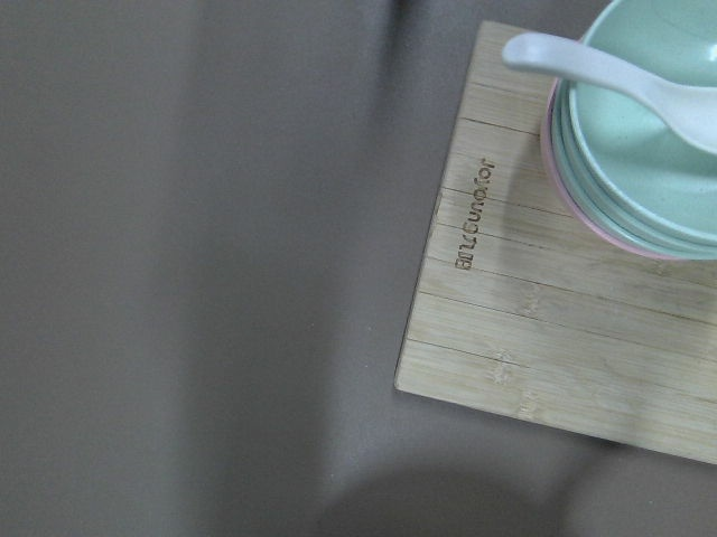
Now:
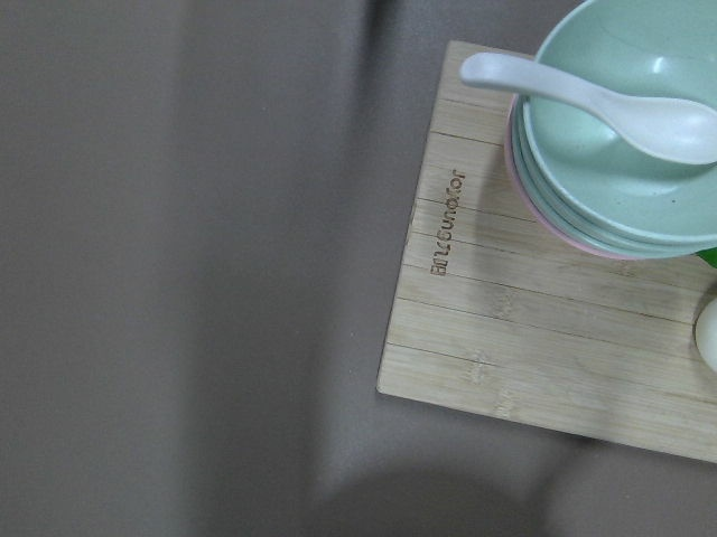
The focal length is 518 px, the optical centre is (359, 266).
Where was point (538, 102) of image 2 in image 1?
[583, 88]
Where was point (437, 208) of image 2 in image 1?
[464, 199]
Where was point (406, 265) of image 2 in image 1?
[429, 258]
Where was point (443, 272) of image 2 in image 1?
[468, 266]
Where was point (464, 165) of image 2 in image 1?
[494, 154]
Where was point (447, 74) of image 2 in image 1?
[479, 57]
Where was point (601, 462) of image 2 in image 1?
[625, 467]
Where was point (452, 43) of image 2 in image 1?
[485, 23]
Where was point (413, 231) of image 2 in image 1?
[438, 222]
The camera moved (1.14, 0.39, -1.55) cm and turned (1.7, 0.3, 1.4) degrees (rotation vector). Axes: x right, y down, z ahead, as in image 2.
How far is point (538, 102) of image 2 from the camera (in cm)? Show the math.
Match in image 1: (583, 88)
Lens distortion: small
Corrected for the turn = (583, 88) rotated by (-1.7, -0.3, -1.4) degrees = (573, 100)
Disparity in x = 573 - 538 = 35 px
Pixels from centre = 573 - 359 = 214 px
Depth = (focal length × move right - pixels from centre × move ahead) / disparity = (518 × 1.14 - 214 × (-1.55)) / 35 = (590.52 - (-331.7)) / 35 = 922.22 / 35 = 26.3 cm
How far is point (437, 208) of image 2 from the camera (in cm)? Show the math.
Match in image 1: (464, 199)
Lens distortion: small
Corrected for the turn = (464, 199) rotated by (-1.7, -0.3, -1.4) degrees = (459, 212)
Disparity in x = 459 - 437 = 22 px
Pixels from centre = 459 - 359 = 100 px
Depth = (focal length × move right - pixels from centre × move ahead) / disparity = (518 × 1.14 - 100 × (-1.55)) / 22 = (590.52 - (-155)) / 22 = 745.52 / 22 = 33.9 cm
